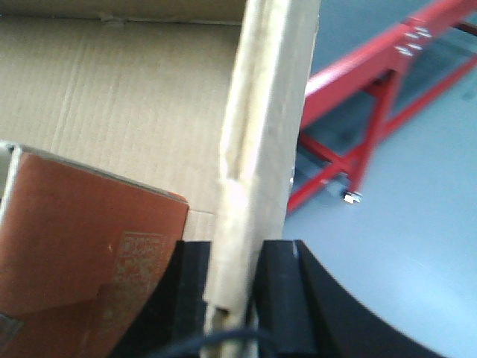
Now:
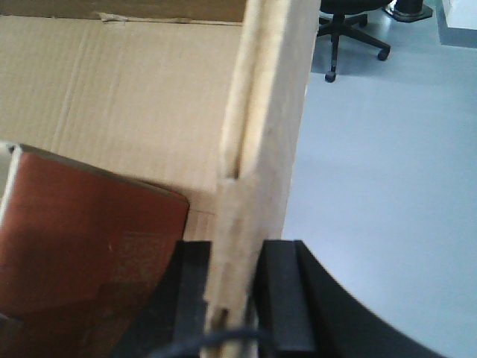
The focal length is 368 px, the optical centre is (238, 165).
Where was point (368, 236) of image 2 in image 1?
[368, 236]
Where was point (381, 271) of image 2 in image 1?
[380, 272]
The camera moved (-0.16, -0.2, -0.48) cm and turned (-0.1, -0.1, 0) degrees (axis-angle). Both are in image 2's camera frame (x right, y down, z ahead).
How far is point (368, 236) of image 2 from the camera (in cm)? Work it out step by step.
Match in image 1: (368, 236)
Lens distortion: small
With the camera's turn undone = (368, 236) rotated by (0.1, 0.1, 0) degrees = (369, 235)
Shift in x = 369 − 368 = 1 px, too small to triangulate
Depth ≈ 111.5 cm
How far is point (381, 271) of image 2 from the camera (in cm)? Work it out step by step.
Match in image 1: (380, 272)
Lens distortion: small
With the camera's turn undone = (380, 272) rotated by (0.1, 0.1, 0) degrees = (381, 271)
Shift in x = 381 − 381 = 0 px, too small to triangulate
Depth ≈ 107.9 cm
